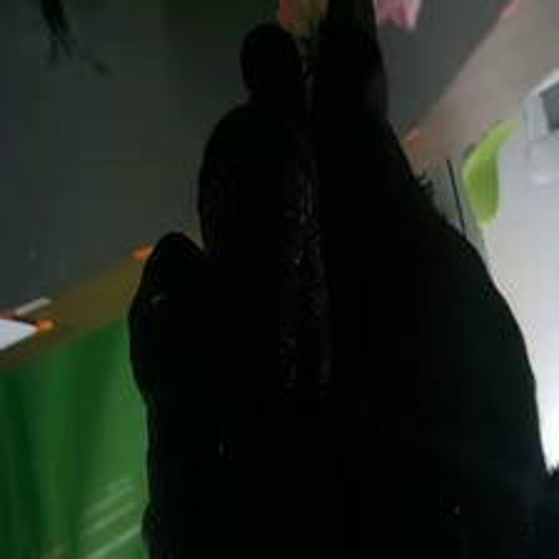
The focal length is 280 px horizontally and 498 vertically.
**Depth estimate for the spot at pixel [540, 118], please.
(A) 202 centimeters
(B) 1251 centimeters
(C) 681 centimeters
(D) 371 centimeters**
(A)

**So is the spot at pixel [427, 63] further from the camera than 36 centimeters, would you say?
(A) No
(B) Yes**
(A)

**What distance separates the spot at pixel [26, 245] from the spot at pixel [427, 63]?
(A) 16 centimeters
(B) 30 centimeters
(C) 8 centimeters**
(B)

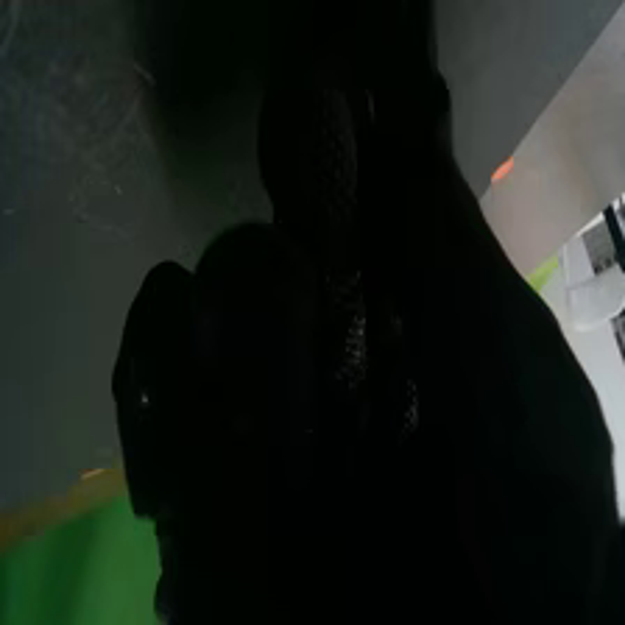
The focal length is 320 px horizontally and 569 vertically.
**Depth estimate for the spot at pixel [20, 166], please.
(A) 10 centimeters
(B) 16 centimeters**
(A)

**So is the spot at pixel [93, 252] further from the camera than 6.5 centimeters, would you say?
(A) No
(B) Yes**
(B)

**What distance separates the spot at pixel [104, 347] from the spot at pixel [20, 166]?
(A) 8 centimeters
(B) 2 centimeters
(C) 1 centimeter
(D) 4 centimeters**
(A)

